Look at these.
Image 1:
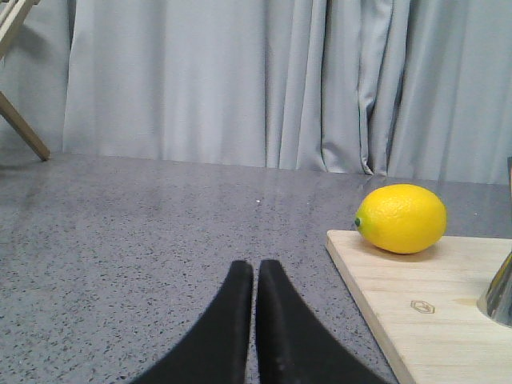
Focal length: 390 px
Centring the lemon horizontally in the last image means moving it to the left.
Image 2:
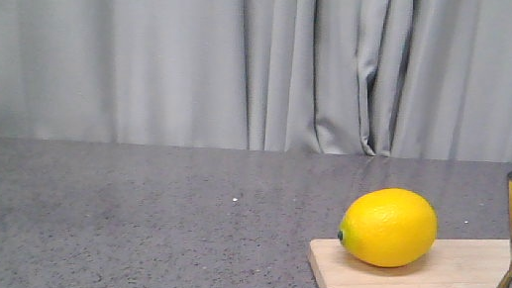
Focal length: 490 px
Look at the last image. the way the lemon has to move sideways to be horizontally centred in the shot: left.
